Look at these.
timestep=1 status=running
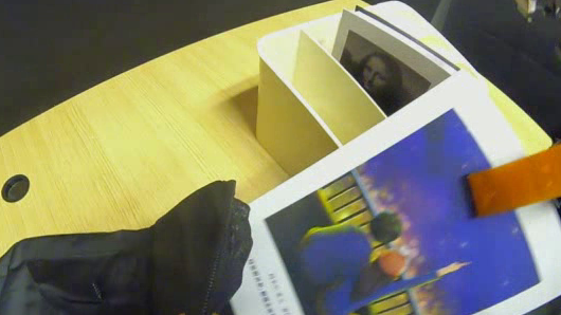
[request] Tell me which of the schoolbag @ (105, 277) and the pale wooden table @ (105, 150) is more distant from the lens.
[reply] The pale wooden table
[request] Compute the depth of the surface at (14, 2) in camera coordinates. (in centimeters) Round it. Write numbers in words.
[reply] Thirty-one centimetres
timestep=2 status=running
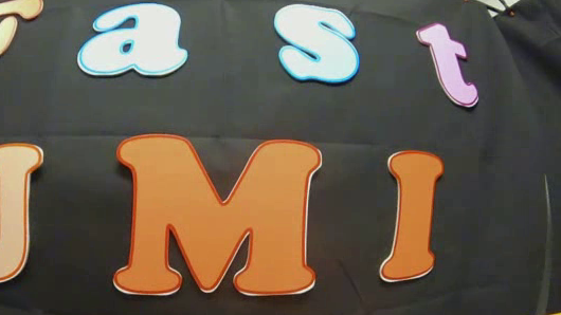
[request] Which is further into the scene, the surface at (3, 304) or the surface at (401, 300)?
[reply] The surface at (401, 300)
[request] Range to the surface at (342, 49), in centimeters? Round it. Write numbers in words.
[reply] Seventy-seven centimetres
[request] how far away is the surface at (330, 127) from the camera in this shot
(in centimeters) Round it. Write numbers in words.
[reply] Seventy-one centimetres
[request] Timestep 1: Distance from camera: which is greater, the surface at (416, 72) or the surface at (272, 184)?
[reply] The surface at (272, 184)
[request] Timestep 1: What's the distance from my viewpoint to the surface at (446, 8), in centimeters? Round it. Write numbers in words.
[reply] Ninety-seven centimetres
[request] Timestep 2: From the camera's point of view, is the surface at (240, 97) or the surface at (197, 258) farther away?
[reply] The surface at (240, 97)
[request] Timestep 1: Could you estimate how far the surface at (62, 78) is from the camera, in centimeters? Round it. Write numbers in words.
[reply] Forty-nine centimetres
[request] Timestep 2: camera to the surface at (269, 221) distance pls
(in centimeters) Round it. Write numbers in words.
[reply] Sixty-two centimetres
